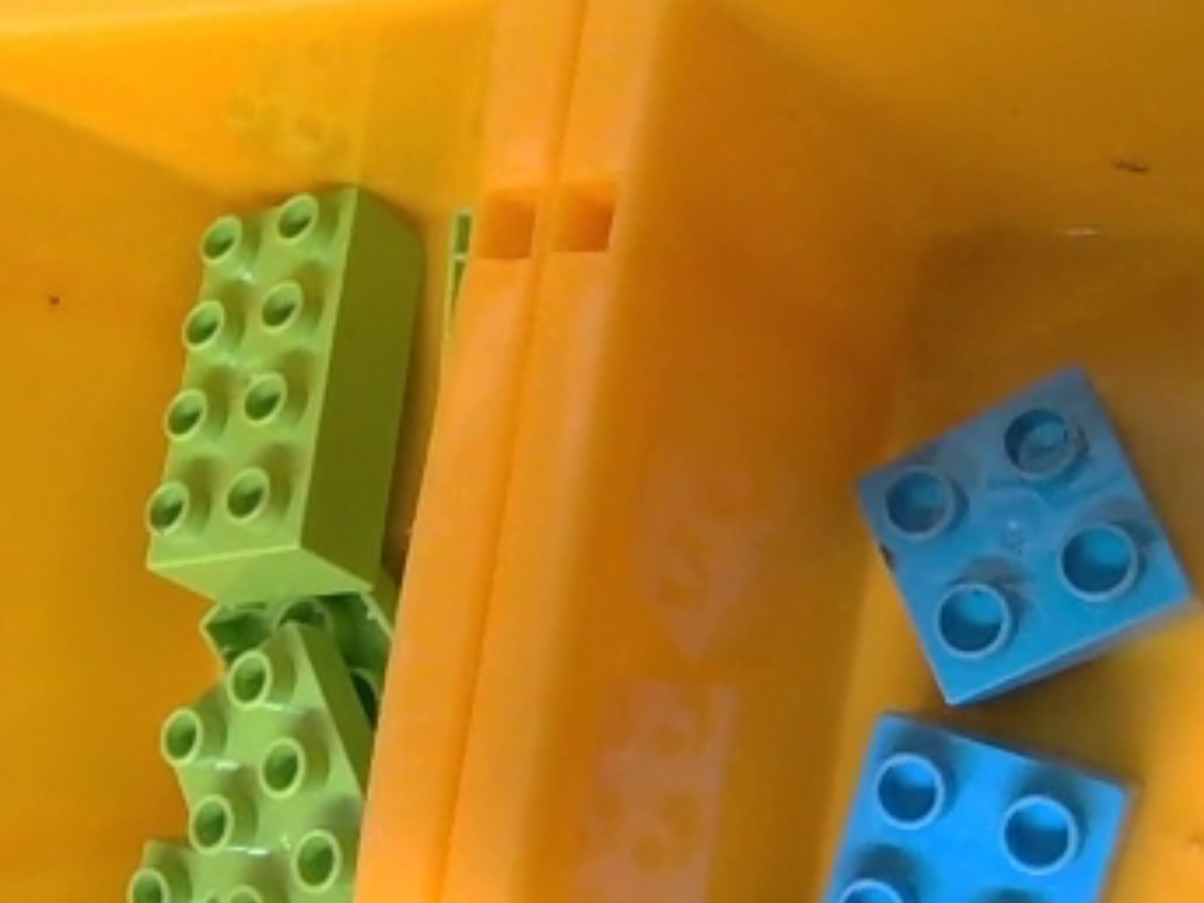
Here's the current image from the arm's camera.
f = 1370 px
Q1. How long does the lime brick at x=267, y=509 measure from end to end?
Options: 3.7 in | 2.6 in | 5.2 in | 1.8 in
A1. 2.6 in

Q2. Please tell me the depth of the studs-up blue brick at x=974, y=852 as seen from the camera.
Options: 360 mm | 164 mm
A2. 164 mm

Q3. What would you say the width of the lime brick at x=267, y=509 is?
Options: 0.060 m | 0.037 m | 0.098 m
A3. 0.037 m

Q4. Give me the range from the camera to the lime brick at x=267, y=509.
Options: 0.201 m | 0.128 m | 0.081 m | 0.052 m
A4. 0.201 m

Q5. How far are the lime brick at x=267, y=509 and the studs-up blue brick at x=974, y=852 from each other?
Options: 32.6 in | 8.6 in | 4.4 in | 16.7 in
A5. 4.4 in

